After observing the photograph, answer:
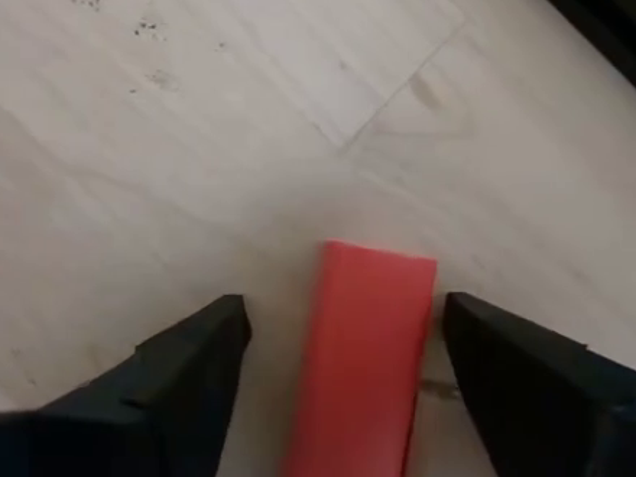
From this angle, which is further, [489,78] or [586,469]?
[489,78]

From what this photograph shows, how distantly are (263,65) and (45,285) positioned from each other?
0.068m

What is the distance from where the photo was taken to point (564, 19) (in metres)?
0.109

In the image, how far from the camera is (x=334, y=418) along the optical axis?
93 mm

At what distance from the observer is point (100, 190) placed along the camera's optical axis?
10.1 cm

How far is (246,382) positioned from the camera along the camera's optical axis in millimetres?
104

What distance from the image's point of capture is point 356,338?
0.094 meters

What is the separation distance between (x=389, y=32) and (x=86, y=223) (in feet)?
0.262

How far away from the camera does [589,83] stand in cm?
11.0

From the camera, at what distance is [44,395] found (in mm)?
100

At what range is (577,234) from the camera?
110 mm

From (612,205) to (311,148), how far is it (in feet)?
0.233

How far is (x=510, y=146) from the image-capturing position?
0.108m

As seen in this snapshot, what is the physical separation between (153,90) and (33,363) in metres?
0.066

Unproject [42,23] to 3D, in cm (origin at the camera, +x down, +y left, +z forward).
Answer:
(-4.7, 6.0, 9.9)

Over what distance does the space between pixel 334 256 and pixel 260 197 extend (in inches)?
0.85

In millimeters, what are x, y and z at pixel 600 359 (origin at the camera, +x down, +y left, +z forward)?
(19, -43, 73)

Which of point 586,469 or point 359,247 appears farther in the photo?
point 359,247

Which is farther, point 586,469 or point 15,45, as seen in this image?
point 15,45

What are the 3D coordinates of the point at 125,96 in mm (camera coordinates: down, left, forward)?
(-31, 43, 101)

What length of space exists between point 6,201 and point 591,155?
13.2 centimetres
